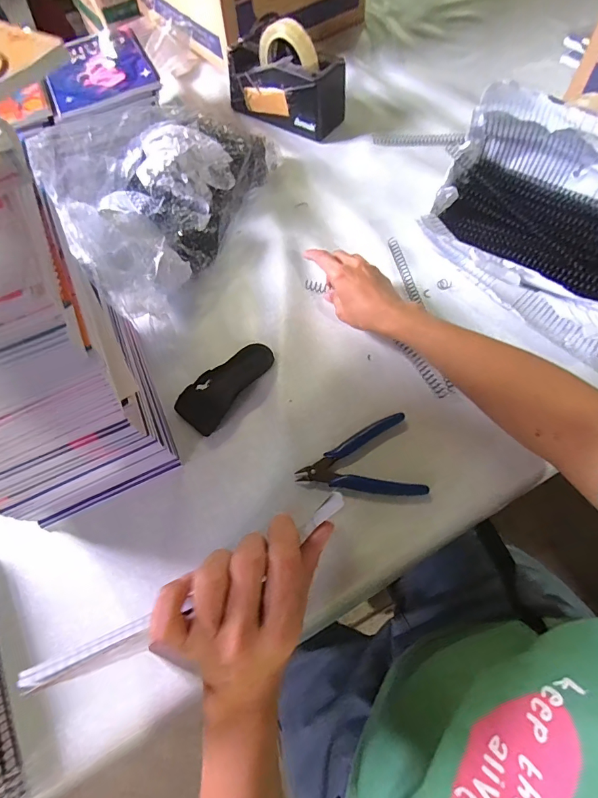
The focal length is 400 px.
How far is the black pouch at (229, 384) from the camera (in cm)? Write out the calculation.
Edges: (260, 343), (189, 425)
True size across the view ≈ 12.2 cm
Apparent size = √((260 − 189)² + (425 − 343)²) = 108 px
Depth = focal length × true size ÷ apparent size = 400 × 12.2 ÷ 108 = 45.2 cm
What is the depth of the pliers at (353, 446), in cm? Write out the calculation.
Edges: (294, 474), (429, 492)
True size across the view ≈ 13.6 cm
Apparent size = √((429 − 294)² + (492 − 474)²) = 136 px
Depth = focal length × true size ÷ apparent size = 400 × 13.6 ÷ 136 = 40.0 cm
